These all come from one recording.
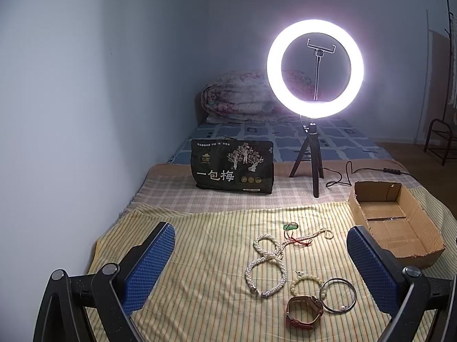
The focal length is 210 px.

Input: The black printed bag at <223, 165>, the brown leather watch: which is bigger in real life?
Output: the black printed bag
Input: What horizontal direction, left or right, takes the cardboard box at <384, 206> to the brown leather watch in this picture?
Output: left
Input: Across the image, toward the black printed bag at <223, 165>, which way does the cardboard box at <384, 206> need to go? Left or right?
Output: left
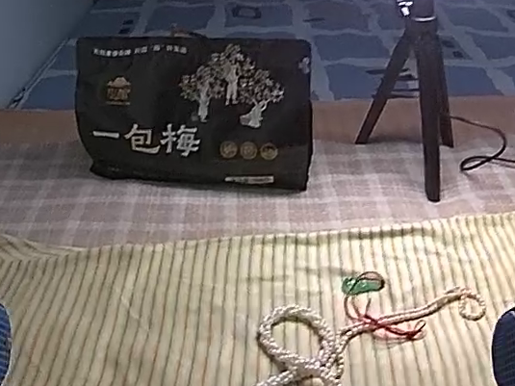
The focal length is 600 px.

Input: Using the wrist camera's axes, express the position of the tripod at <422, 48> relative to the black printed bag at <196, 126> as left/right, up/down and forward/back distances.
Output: right 0.216 meters, up 0.075 meters, back 0.019 meters
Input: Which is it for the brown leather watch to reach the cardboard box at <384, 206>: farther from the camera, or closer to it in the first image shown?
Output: farther
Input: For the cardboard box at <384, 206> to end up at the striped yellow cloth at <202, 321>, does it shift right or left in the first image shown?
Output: left
